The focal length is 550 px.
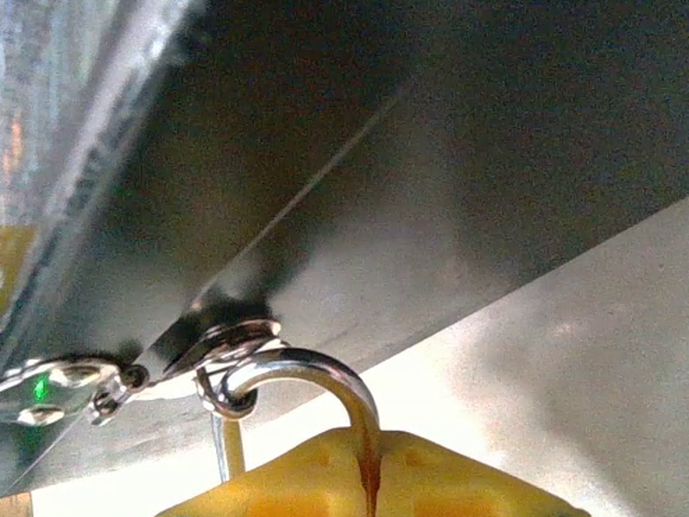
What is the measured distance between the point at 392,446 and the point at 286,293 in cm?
3.0

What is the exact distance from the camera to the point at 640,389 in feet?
0.290

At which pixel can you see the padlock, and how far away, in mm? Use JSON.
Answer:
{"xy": [315, 363], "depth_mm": 76}

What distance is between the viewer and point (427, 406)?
0.123 metres

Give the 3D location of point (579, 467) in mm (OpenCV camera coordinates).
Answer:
(42, 37, 96)

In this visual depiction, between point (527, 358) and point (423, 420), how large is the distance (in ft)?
0.103

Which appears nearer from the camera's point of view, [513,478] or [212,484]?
[513,478]

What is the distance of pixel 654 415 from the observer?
8.7 centimetres

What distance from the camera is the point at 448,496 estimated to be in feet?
0.232

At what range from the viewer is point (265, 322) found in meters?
0.080

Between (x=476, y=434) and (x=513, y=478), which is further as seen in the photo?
(x=476, y=434)

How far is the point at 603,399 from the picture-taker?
93mm

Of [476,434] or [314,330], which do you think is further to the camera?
[476,434]

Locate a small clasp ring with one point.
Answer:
(239, 407)

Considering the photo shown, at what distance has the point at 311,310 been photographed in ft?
0.269

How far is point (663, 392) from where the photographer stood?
8.6 cm

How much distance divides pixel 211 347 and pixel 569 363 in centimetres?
6.3

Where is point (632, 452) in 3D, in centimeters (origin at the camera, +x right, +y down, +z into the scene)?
(4.8, 3.2, 8.9)

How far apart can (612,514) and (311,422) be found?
83 mm
